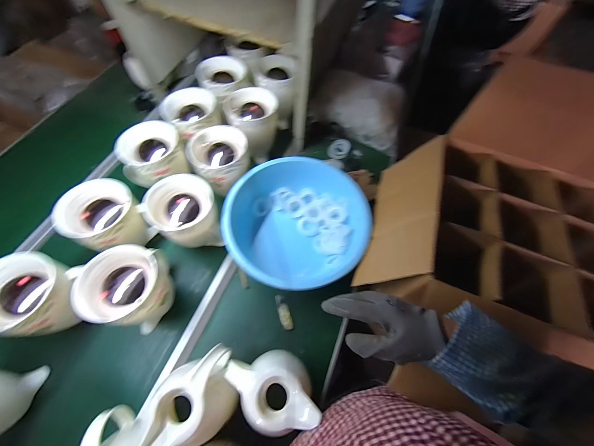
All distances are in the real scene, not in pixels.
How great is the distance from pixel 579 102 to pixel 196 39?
1079 mm

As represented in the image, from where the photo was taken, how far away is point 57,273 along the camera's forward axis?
52.8 centimetres

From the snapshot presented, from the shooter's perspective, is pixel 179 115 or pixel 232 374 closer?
pixel 232 374

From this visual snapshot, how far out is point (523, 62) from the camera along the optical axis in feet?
1.503

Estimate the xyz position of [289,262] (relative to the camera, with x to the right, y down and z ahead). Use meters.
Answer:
(-0.022, 0.118, 0.759)

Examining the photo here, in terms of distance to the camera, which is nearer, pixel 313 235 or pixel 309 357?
pixel 309 357

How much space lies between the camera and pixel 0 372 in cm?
53.4

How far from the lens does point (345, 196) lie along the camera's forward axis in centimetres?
73.3

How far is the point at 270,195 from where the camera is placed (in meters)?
0.786

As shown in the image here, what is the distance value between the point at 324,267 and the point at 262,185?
0.301m

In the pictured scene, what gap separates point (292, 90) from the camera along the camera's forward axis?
0.757m

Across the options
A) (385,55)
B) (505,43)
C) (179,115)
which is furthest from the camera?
(505,43)

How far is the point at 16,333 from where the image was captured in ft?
1.557

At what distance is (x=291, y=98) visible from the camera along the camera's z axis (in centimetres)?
76.4

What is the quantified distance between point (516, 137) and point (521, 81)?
0.137m

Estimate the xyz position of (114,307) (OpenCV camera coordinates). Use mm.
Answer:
(-373, 174, 519)

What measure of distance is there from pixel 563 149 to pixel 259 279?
0.752m

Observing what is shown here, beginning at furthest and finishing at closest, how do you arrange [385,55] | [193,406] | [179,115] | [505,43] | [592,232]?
1. [505,43]
2. [385,55]
3. [179,115]
4. [592,232]
5. [193,406]

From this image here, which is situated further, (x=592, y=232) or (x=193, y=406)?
(x=592, y=232)

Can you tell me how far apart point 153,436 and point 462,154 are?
893 mm

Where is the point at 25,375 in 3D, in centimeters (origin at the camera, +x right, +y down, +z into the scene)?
(-61.7, 34.6, 57.6)

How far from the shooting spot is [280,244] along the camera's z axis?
776 mm

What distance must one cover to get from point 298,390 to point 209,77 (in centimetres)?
90.8
